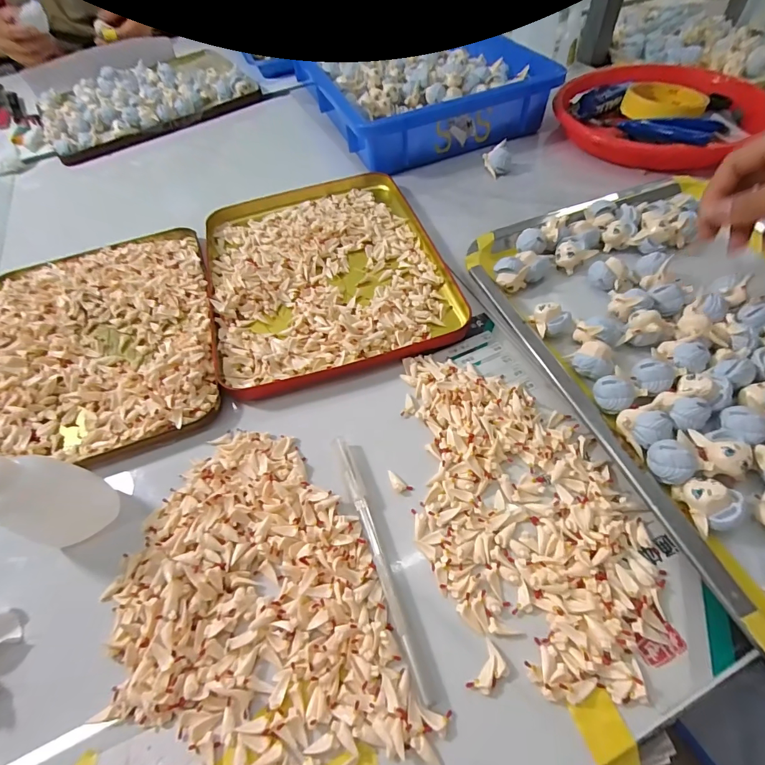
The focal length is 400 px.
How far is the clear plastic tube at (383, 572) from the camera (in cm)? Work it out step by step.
Opposite edges: (339, 439), (428, 706)
Actual span: about 15.9 cm
Span in the image = sqrt((428 - 339)^2 + (706 - 439)^2) = 281 px
Depth = focal length * actual span / span in the image = 400 * 15.9 / 281 = 22.6 cm
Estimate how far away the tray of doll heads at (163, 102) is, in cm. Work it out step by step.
Opposite edges: (44, 136), (243, 71)
Actual span: about 32.0 cm
Span in the image = sqrt((243 - 44)^2 + (136 - 71)^2) = 209 px
Depth = focal length * actual span / span in the image = 400 * 32.0 / 209 = 61.2 cm
